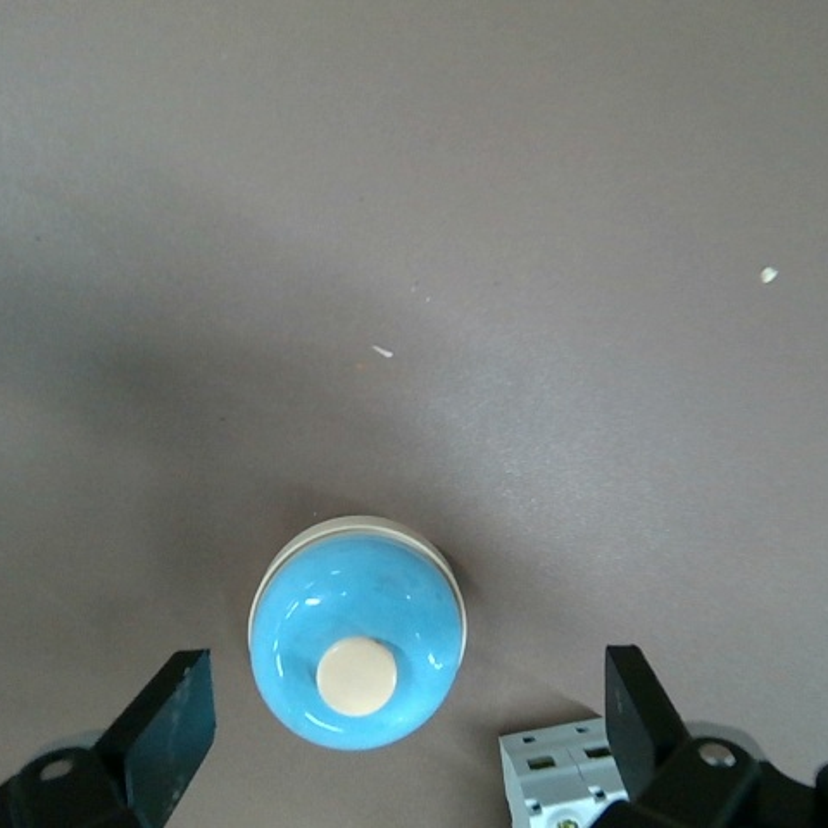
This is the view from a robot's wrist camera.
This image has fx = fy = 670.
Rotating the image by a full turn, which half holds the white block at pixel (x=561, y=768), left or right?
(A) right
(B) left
A

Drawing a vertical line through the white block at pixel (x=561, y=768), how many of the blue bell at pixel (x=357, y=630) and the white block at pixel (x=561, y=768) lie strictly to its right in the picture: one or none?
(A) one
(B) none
B

